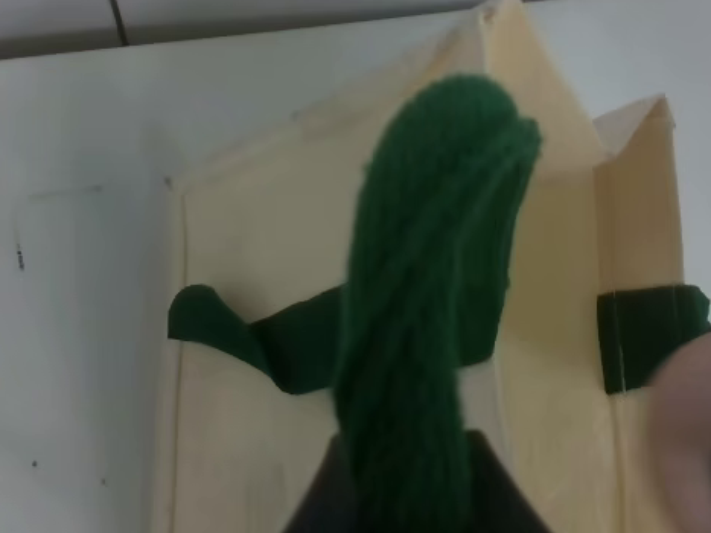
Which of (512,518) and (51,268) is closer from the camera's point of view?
(512,518)

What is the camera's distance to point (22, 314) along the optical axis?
471 millimetres

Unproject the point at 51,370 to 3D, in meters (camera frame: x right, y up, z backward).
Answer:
(-0.151, -0.052, -0.465)

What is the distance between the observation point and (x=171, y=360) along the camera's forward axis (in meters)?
0.449

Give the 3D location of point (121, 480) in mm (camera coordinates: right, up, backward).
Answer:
(-114, -104, -454)

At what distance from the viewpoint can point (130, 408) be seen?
0.463 metres

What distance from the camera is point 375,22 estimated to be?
52.4 centimetres

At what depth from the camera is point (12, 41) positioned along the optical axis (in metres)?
0.557

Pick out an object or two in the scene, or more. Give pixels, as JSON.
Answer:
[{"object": "strap", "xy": [427, 344]}]

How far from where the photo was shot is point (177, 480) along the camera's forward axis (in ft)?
1.414

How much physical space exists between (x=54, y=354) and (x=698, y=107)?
0.375 metres

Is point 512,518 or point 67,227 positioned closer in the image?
point 512,518

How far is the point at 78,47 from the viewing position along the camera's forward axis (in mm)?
570

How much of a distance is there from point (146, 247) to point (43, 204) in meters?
0.057

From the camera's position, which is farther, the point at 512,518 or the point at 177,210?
the point at 177,210

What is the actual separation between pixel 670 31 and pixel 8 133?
0.373 meters

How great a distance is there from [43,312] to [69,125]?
101 mm

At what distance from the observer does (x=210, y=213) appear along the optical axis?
0.451m
